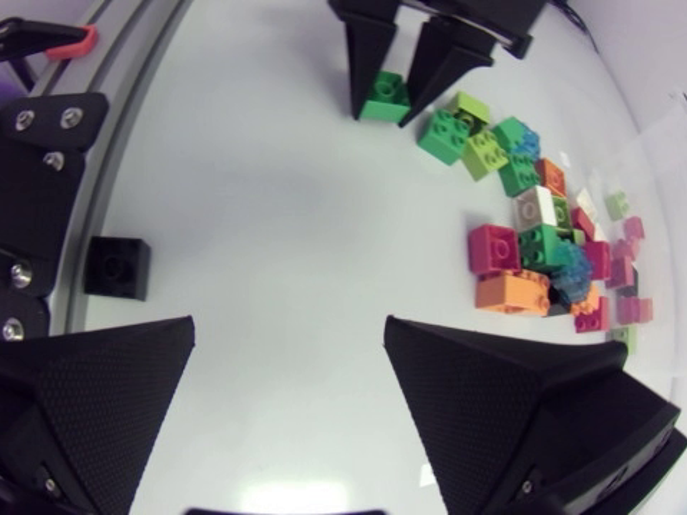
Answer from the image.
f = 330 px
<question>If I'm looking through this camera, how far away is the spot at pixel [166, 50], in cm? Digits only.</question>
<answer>19.3</answer>
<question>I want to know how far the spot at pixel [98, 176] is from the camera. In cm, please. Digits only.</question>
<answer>14.7</answer>
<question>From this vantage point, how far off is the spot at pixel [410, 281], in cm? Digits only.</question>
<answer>20.6</answer>
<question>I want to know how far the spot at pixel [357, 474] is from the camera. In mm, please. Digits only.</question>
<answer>169</answer>
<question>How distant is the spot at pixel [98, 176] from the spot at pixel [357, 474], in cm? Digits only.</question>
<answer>23.9</answer>
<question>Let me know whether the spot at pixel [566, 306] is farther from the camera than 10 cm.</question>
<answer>yes</answer>
